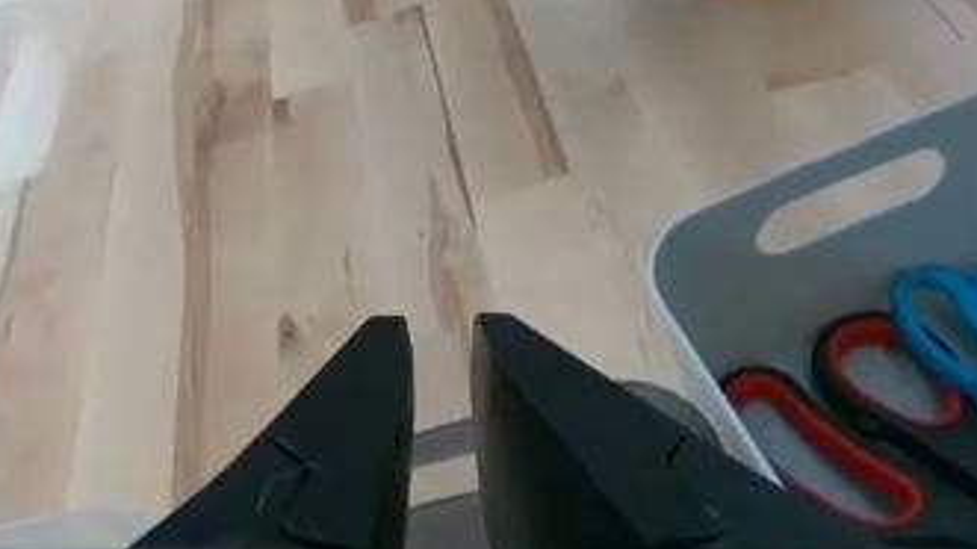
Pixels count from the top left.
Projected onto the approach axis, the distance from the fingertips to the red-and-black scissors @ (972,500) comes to 5 in.
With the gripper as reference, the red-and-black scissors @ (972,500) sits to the right.
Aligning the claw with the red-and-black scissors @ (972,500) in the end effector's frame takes 6 in to the right and 5 in down.
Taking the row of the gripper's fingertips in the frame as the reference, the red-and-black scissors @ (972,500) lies below it.
